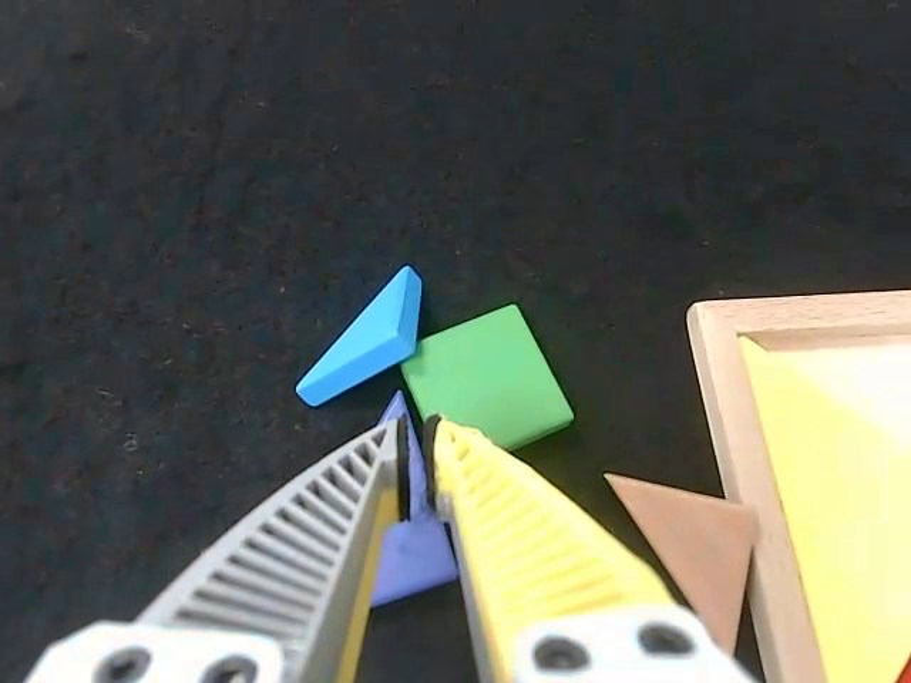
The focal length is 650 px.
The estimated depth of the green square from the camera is 16.7 centimetres.
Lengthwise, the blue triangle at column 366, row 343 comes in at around 3.9 centimetres.
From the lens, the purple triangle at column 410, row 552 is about 14.9 centimetres away.
